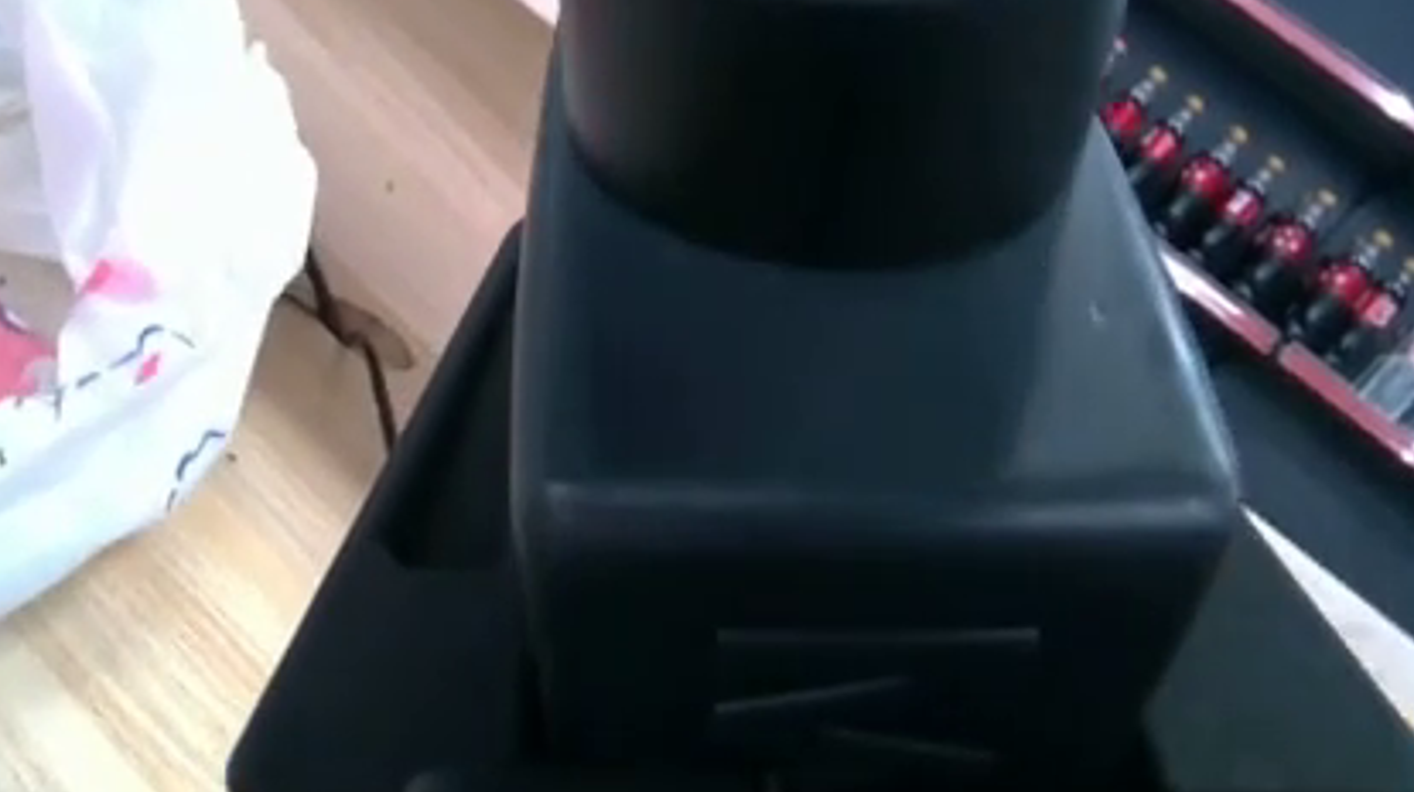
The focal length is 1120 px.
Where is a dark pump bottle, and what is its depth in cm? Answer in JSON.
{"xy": [1272, 274], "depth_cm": 167.0}
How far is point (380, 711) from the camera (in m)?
0.07
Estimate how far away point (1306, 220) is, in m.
1.69
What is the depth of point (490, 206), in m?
0.50
